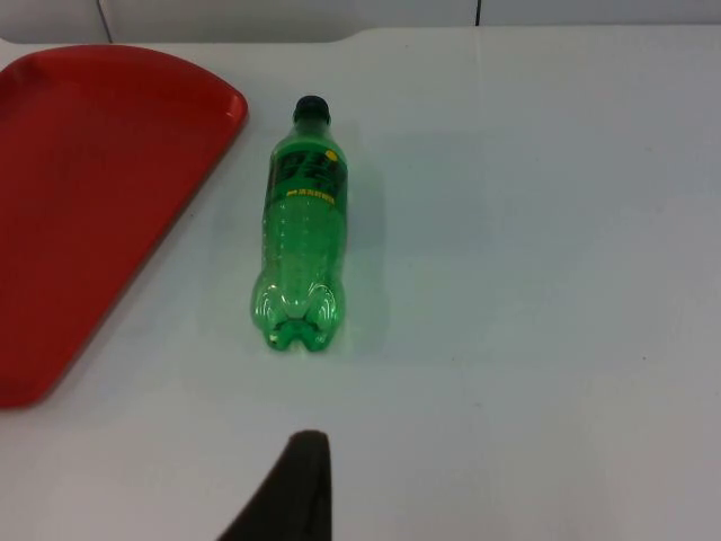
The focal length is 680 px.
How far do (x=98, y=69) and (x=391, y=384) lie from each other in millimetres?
444

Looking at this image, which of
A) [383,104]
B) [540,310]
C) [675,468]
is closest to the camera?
[675,468]

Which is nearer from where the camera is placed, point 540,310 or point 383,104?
point 540,310

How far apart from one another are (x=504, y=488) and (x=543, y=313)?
0.444 ft

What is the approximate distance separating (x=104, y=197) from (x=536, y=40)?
0.451 m

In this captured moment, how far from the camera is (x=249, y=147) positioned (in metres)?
0.610

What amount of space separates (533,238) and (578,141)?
12.8cm

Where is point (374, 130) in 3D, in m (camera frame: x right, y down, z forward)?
(0.014, -0.145, 0.621)

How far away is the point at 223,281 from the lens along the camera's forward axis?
51.1cm

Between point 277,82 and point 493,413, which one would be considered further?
point 277,82

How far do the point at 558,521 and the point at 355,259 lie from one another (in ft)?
0.762

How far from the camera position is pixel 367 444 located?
0.423 metres

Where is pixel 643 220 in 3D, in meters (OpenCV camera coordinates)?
(0.221, -0.054, 0.539)

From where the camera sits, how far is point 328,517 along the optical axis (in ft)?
0.354

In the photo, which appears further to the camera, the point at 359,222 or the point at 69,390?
the point at 359,222

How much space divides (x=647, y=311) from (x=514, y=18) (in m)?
0.380

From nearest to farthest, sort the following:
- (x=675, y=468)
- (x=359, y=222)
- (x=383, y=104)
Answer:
(x=675, y=468)
(x=359, y=222)
(x=383, y=104)

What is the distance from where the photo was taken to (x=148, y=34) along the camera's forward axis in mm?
752

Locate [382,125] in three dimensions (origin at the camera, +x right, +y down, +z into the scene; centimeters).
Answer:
(2.1, -15.0, 62.4)

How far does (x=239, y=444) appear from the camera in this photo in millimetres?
426

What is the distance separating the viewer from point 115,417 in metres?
0.441

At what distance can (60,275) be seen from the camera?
1.687 ft

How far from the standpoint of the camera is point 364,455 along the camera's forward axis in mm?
419
